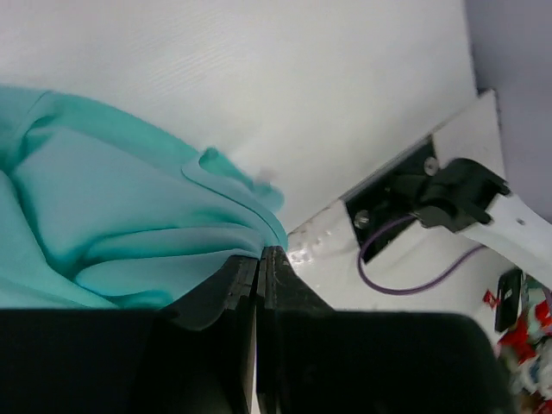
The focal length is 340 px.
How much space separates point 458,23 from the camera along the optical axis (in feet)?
1.757

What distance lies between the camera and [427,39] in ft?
1.661

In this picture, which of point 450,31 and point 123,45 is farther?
point 450,31

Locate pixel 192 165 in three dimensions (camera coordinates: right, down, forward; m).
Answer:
(-0.082, -0.049, 0.348)

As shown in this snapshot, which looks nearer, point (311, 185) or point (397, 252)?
point (311, 185)

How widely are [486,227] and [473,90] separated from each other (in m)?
0.327

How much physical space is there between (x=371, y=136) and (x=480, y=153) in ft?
0.953

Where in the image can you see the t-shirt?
(112, 207)

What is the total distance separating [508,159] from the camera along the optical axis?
66.4 centimetres

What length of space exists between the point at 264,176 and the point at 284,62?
13.6cm

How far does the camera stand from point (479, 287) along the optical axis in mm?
732

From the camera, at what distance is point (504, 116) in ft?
2.057

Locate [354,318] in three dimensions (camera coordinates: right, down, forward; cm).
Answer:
(0.8, 1.1, 3.3)

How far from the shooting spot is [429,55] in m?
0.516

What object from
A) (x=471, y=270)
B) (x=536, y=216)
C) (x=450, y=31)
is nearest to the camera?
(x=536, y=216)

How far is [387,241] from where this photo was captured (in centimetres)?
55.1

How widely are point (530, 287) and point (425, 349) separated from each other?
101.8 cm

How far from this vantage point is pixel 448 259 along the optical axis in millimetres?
648
